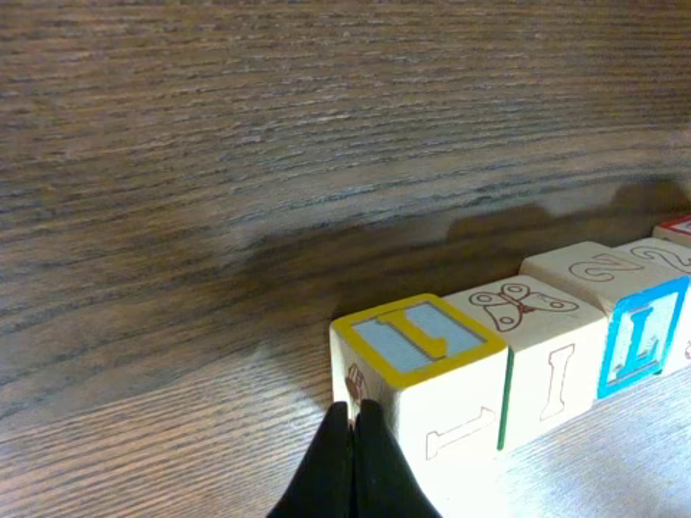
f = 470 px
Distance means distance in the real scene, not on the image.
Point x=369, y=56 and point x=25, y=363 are 8.8 centimeters apart.
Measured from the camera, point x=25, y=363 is 8.5 centimeters away.
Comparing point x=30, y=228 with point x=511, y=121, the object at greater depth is point x=511, y=121.
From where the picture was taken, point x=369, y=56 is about 9.5 centimeters away.
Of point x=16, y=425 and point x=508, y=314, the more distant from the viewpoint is point x=508, y=314.
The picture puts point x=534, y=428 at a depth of 11.1 centimeters.
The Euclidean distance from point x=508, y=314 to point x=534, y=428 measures 2.8 centimeters.
